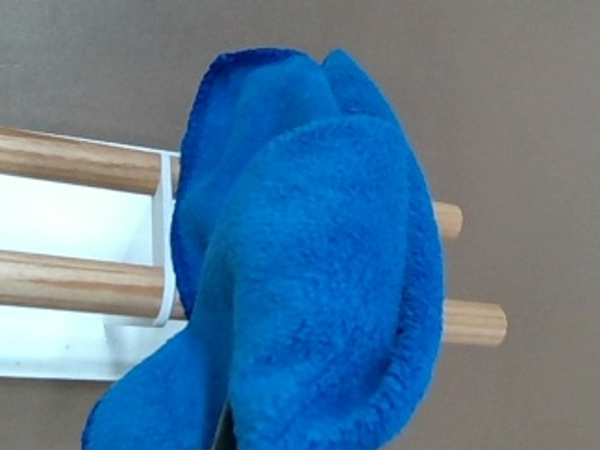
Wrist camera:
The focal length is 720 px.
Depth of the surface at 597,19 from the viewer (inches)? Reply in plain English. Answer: It's about 18.3 in away.
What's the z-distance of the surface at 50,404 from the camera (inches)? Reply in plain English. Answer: The camera is 12.7 in from the surface at 50,404.
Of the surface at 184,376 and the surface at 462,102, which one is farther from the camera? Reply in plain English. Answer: The surface at 462,102, it's more distant.
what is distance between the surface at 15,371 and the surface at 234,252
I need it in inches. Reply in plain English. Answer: ~7.9 in
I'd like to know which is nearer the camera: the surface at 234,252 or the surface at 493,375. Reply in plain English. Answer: The surface at 234,252 is nearer the lens.
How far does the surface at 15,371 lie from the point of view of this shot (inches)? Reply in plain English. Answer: Around 12.5 in.
